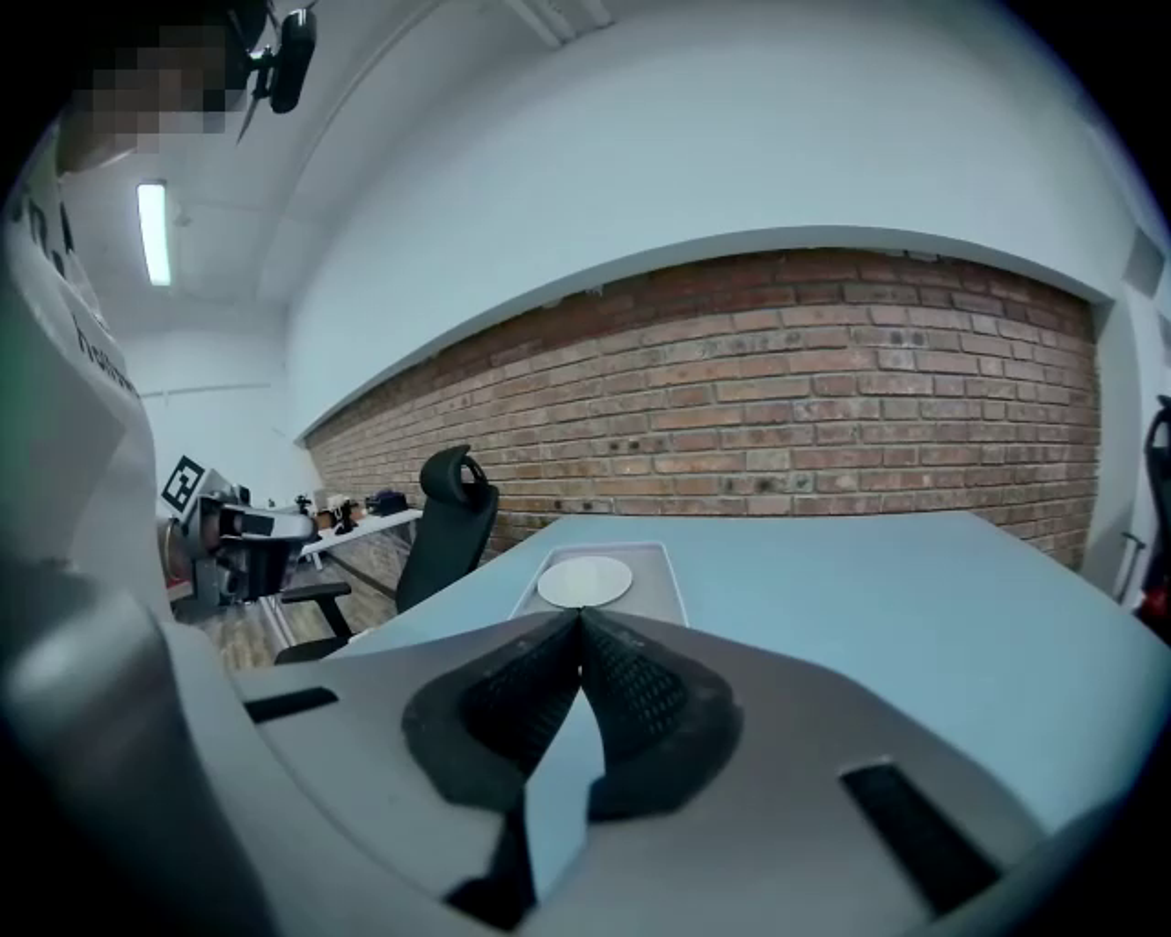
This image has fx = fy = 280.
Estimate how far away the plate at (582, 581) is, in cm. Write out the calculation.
True size ≈ 15.3 cm
Opposite edges: (538, 581), (630, 581)
Size in pixels = 630 - 538 = 92 px
Depth = focal length · true size / size in pixels = 280 · 15.3 / 92 = 46.6 cm
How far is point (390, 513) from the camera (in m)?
1.230
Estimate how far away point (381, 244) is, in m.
0.977
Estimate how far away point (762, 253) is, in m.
0.525
